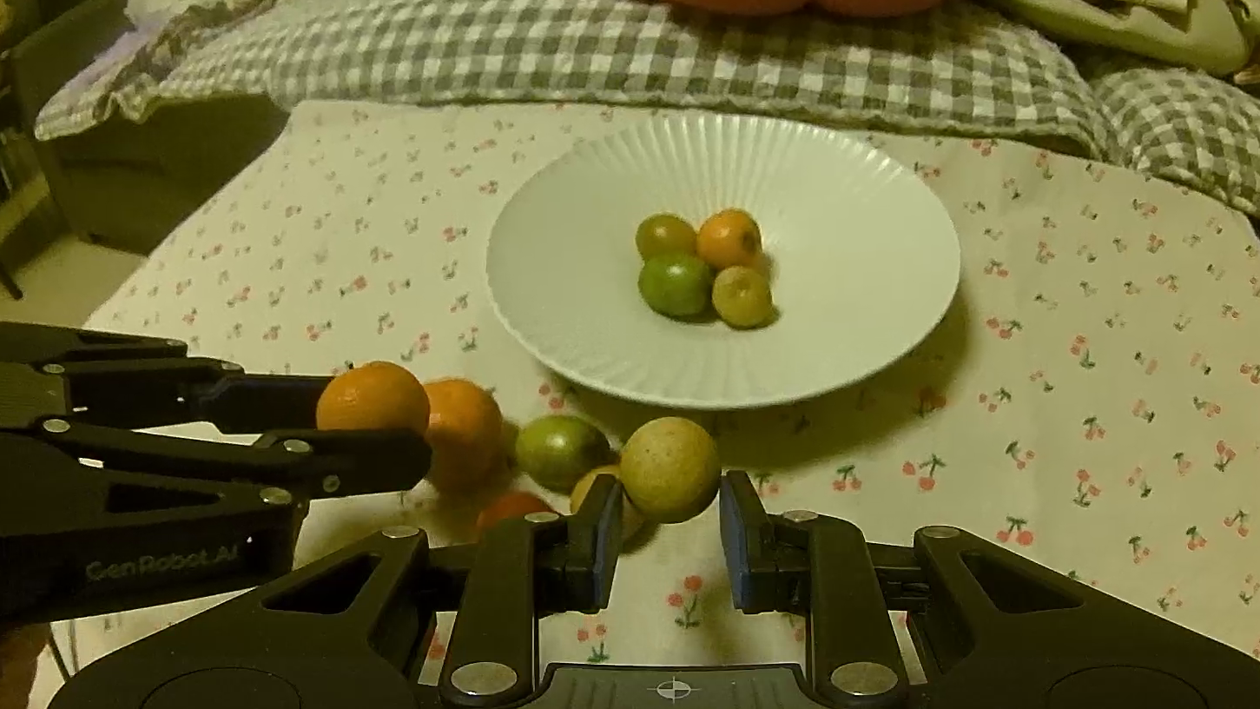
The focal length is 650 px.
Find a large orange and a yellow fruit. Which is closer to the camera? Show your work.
Large orange: at (465, 416), depth ≈ 22.5 cm
Yellow fruit: at (672, 467), depth ≈ 13.6 cm
Compare the depths: 13.6 < 22.5
Closer to the camera: yellow fruit
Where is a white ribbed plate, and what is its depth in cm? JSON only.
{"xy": [860, 240], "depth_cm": 30.4}
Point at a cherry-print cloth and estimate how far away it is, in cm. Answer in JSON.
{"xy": [1116, 405], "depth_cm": 24.2}
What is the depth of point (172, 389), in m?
0.17
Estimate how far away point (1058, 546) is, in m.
0.20
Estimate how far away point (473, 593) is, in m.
0.07
